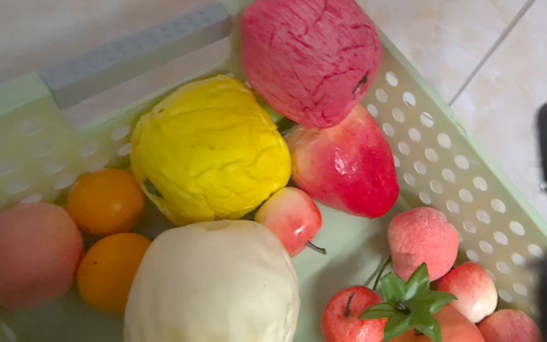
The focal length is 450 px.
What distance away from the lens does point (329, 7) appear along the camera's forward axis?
0.21m

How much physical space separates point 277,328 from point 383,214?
0.320ft

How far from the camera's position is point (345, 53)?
0.678ft

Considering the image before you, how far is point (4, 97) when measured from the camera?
204 millimetres

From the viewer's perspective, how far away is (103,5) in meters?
0.33

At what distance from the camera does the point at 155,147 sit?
0.738ft

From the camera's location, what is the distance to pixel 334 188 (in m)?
0.25

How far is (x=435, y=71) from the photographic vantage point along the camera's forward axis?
1.119ft

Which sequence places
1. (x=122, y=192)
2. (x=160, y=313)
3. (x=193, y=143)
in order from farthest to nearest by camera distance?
(x=122, y=192) → (x=193, y=143) → (x=160, y=313)

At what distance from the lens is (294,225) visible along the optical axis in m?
0.24

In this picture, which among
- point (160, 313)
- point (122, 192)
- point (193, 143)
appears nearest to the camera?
point (160, 313)

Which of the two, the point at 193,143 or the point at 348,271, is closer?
the point at 193,143

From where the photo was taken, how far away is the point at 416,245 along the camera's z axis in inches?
9.59

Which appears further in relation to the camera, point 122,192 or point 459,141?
point 122,192

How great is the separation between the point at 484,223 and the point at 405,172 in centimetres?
5.8

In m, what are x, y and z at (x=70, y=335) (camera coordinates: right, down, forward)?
(-0.087, 0.069, 0.246)

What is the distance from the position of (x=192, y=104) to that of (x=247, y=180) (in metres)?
0.04

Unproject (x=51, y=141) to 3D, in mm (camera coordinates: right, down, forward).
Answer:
(-89, -13, 227)

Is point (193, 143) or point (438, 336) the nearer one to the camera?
point (438, 336)

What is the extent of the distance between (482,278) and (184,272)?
0.523 feet

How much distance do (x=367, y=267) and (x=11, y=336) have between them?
0.540ft

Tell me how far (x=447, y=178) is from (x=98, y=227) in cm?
17.8

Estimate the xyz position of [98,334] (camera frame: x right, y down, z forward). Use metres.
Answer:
(-0.076, 0.070, 0.247)
